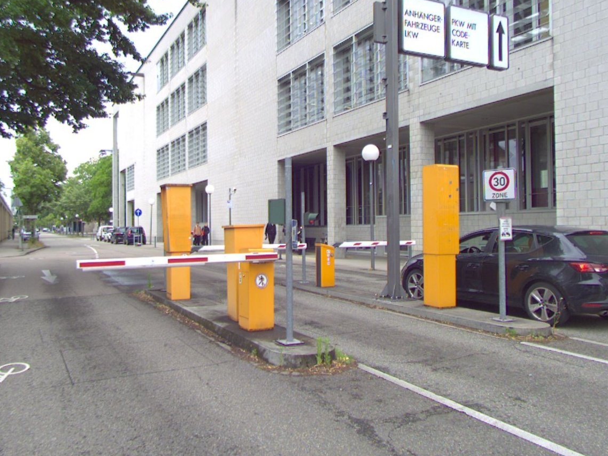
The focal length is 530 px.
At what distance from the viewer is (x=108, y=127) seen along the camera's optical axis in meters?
74.5

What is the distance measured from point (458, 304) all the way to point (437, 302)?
4.40 feet

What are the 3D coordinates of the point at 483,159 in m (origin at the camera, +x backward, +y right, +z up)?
(-19.56, 6.23, 2.33)

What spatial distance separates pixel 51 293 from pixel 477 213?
574 inches

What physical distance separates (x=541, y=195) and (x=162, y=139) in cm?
3746

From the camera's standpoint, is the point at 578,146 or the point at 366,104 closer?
the point at 578,146

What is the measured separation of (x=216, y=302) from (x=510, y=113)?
42.7ft

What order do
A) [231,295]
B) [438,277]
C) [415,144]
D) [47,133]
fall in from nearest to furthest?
[231,295]
[438,277]
[415,144]
[47,133]

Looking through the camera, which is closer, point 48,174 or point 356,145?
point 356,145

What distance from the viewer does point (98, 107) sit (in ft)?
63.2

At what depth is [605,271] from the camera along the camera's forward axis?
312 inches

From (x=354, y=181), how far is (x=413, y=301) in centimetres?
1824

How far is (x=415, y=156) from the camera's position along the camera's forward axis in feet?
61.2

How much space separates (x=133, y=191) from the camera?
6151 centimetres

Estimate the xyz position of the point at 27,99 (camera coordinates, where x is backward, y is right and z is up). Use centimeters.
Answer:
(-1947, -1074, 482)

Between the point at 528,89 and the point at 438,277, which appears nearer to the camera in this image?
the point at 438,277

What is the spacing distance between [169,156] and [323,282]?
1498 inches

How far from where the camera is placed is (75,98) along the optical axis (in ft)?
66.0

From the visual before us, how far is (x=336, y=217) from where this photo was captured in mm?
23108

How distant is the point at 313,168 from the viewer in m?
31.0

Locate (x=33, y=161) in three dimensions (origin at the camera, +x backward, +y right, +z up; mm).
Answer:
(-44144, -23787, 5606)

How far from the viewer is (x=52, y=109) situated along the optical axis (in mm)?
20676

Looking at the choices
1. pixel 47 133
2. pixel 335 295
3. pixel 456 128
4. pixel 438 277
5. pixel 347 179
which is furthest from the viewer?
pixel 47 133
